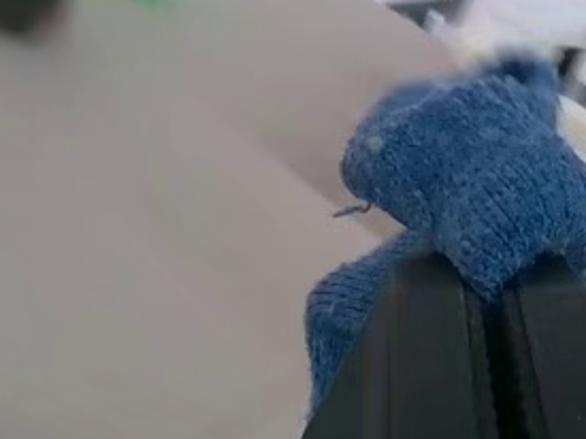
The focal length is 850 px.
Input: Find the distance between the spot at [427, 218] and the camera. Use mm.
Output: Around 93 mm
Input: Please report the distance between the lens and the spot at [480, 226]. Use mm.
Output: Around 85 mm
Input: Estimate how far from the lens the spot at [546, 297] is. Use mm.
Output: Around 77 mm
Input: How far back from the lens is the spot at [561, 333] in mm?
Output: Around 73 mm
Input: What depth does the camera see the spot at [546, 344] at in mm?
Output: Around 72 mm
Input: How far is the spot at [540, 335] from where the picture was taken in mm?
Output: Around 73 mm
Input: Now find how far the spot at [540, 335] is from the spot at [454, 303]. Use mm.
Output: Around 9 mm
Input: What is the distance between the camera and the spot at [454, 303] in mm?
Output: Around 77 mm
